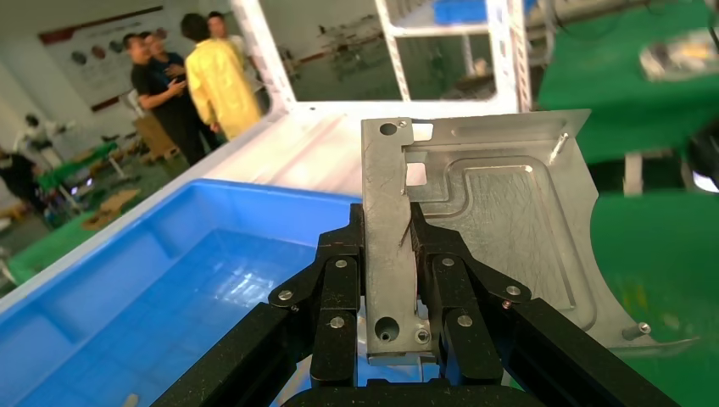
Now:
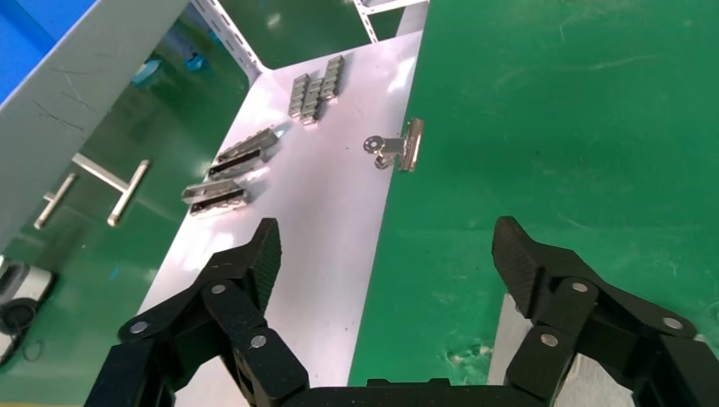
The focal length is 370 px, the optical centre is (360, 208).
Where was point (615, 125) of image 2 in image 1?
out of view
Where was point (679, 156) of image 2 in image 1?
out of view
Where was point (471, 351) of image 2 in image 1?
out of view
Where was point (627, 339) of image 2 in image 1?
on the gripper
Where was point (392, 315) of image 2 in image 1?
out of view
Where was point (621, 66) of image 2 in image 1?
out of view
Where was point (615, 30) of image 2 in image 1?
out of view
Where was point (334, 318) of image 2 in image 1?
out of view
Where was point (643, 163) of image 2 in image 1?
out of view
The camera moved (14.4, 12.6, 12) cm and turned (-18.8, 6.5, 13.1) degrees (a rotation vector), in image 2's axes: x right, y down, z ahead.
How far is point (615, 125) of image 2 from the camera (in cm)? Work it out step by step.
Match in image 1: out of view, so can't triangulate
Depth by eye ~ 32.6 cm
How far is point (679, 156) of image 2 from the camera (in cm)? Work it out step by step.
Match in image 1: out of view, so can't triangulate
Depth by eye ~ 29.1 cm
